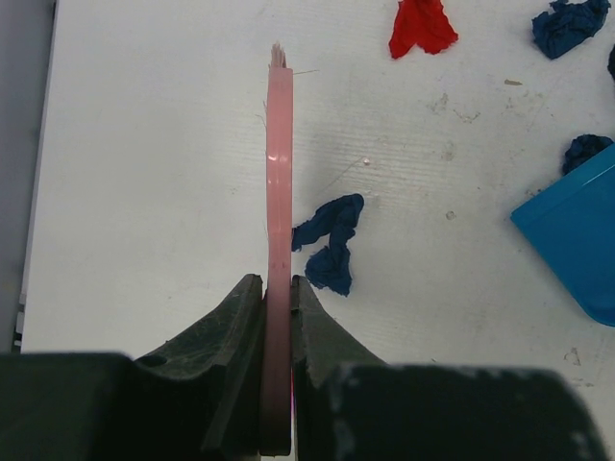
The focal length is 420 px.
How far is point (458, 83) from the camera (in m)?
0.32
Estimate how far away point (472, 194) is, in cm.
32.3
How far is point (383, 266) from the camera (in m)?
0.34
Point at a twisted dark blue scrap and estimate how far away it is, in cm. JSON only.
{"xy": [331, 240], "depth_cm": 33.4}
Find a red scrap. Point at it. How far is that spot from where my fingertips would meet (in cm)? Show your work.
Where the fingertips would meet: at (277, 283), depth ≈ 14.9 cm
Red scrap: at (422, 23), depth ≈ 31.6 cm
Forward = object depth − fingertip depth = 31.6 − 14.9 = 16.7 cm
Right of the fingertips ≈ 10.5 cm
Down from the fingertips ≈ -18.0 cm
Distance = √(forward² + right² + down²) = √(16.7² + 10.5² + (-18.0)²) = 26.7 cm
